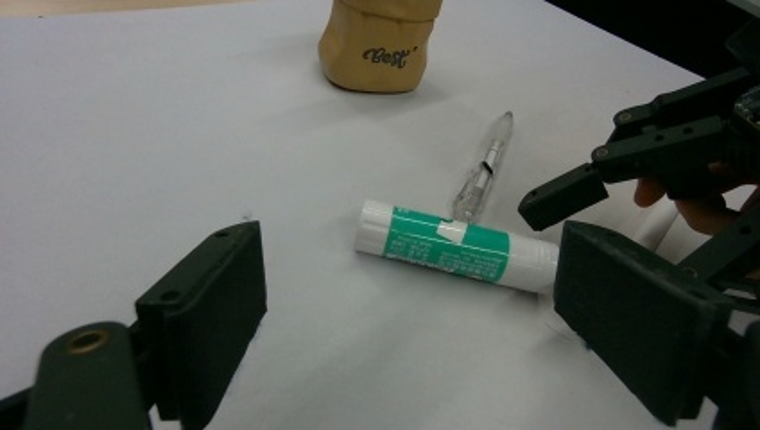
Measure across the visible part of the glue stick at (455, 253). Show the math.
Real span: about 2.4 cm
Opposite edges: (451, 271), (463, 222)
Span in the image = sqrt((463 - 451)^2 + (271 - 222)^2) = 50 px
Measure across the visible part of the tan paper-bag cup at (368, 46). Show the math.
Real span: about 7.8 cm
Opposite edges: (319, 46), (425, 46)
Span in the image = 425 - 319 = 106 px
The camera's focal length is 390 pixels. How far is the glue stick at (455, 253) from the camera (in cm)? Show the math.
Depth = focal length * real span / span in the image = 390 * 2.4 / 50 = 18.7 cm
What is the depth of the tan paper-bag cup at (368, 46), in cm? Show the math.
Depth = focal length * real span / span in the image = 390 * 7.8 / 106 = 28.7 cm
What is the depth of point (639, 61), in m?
0.474
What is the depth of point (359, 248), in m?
0.185
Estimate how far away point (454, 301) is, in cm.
18.4
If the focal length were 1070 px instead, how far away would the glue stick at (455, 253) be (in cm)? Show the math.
Depth = focal length * real span / span in the image = 1070 * 2.4 / 50 = 51.4 cm
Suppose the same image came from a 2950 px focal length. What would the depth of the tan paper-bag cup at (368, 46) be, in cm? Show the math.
Depth = focal length * real span / span in the image = 2950 * 7.8 / 106 = 217.1 cm
